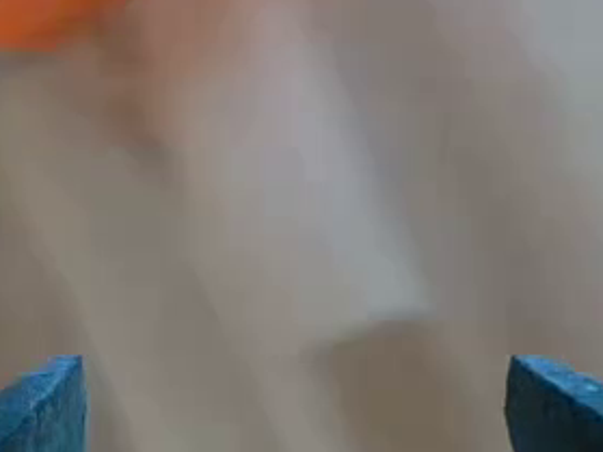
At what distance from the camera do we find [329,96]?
194 mm

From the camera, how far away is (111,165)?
0.193 metres

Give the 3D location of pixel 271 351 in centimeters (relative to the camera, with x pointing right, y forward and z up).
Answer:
(-0.9, 18.9, -3.4)

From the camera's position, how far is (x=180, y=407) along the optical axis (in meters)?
0.187

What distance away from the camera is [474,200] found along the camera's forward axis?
7.55 inches

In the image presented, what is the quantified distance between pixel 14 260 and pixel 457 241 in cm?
12.2

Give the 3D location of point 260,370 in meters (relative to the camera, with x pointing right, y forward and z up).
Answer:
(-0.012, 0.188, -0.039)

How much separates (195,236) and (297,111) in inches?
1.73

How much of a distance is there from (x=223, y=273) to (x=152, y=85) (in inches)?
2.21

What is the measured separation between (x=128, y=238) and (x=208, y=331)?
0.034 meters

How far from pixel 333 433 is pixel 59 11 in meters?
0.135

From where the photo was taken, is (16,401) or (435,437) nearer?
(16,401)

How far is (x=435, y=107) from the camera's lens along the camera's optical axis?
0.194 m

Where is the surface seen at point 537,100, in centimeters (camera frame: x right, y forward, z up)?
(6.2, 19.4, 3.3)

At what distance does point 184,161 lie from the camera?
0.193 m

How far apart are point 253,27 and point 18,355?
0.112m

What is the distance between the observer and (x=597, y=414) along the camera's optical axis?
0.283ft

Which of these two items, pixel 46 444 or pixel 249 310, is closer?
pixel 46 444

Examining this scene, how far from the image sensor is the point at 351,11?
19.6 cm

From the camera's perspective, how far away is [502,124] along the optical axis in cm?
19.3

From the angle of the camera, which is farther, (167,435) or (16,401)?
(167,435)
